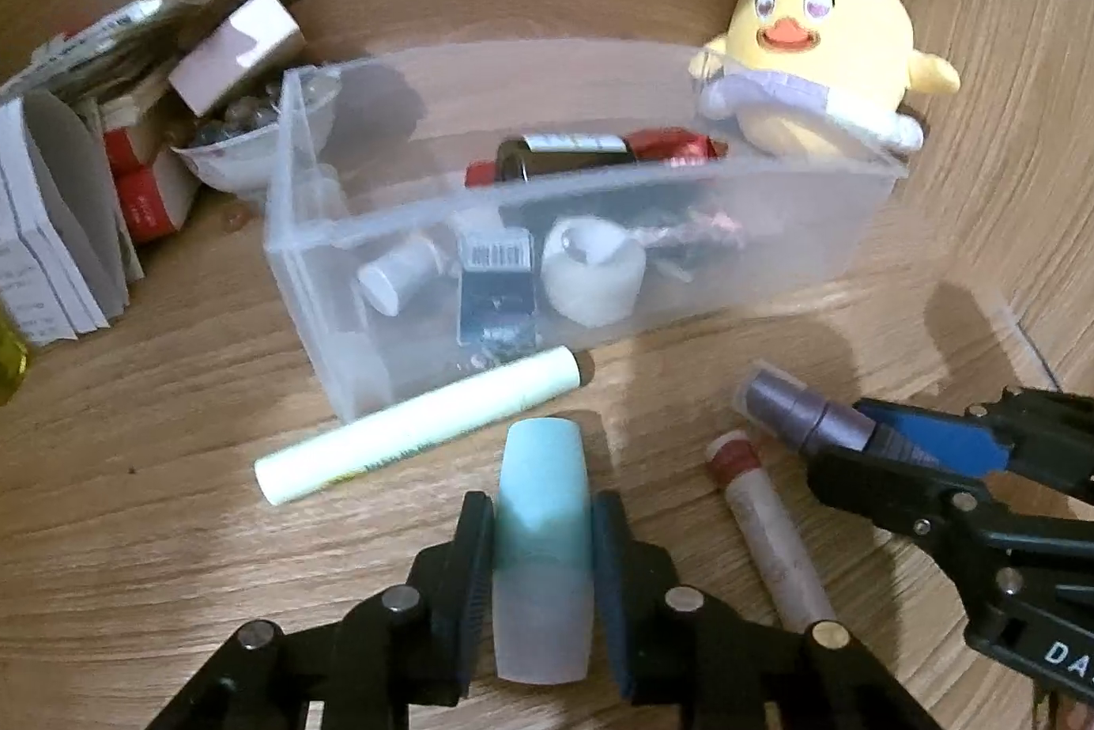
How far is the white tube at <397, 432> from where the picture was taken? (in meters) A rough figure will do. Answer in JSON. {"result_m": 0.14}
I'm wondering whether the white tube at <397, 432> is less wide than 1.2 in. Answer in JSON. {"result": true}
